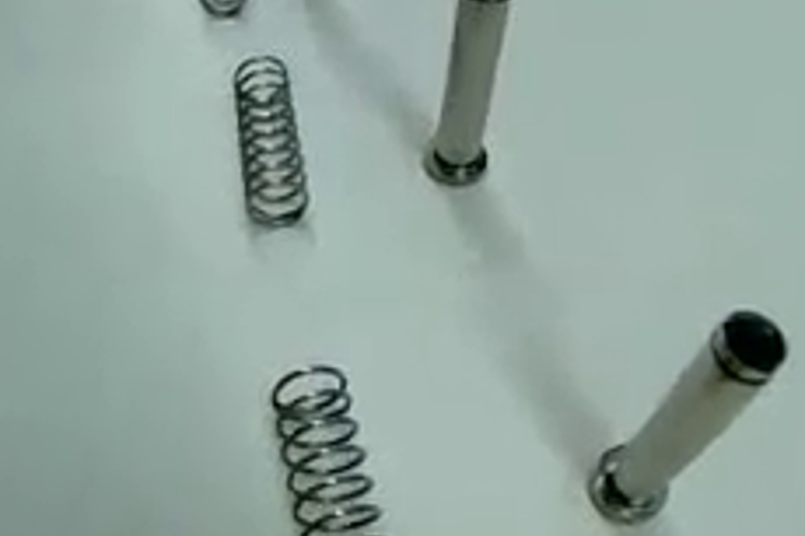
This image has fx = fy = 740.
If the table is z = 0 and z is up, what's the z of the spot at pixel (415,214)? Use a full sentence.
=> The spot at pixel (415,214) is 0 mm above the table.
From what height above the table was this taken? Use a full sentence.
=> The lens's height over the table is 141 mm.
